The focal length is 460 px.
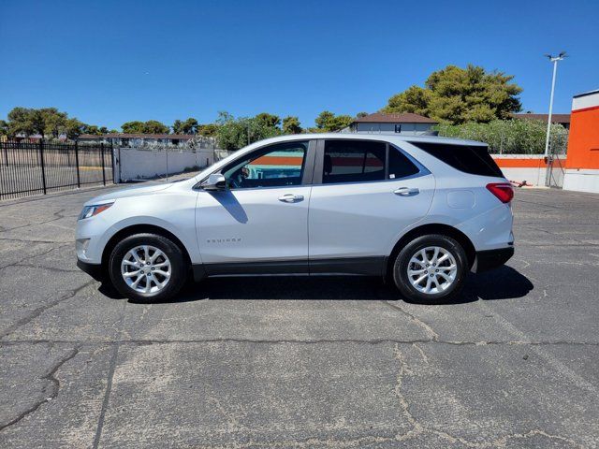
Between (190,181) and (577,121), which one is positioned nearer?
(190,181)

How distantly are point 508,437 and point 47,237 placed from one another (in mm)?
8490

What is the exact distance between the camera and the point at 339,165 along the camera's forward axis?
494cm

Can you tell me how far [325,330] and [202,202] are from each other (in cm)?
181

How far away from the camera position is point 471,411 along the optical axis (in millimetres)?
2965

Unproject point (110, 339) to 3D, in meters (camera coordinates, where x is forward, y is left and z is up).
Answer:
(4.01, 1.65, -1.00)

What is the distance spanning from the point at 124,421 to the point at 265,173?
2998 mm

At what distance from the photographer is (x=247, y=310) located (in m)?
4.79

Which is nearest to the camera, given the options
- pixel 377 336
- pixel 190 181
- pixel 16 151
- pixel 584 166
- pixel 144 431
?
pixel 144 431

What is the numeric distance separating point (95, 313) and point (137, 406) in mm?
1938

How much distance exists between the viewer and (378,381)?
3334 millimetres

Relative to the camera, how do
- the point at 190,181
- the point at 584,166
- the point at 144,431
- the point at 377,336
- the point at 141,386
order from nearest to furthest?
the point at 144,431
the point at 141,386
the point at 377,336
the point at 190,181
the point at 584,166

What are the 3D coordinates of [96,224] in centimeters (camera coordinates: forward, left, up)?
(479, 212, 0)

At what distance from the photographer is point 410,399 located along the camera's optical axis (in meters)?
3.09

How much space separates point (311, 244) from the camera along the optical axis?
189 inches

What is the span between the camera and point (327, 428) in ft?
9.06

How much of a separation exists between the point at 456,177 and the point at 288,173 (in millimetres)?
1795

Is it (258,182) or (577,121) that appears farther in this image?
(577,121)

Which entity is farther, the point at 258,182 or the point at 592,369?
the point at 258,182

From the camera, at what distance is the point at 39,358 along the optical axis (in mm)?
3613

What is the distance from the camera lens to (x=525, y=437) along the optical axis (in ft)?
8.84

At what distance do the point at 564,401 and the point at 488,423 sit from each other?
66 centimetres

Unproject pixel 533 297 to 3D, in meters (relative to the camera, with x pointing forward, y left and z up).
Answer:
(5.33, -2.72, -0.85)
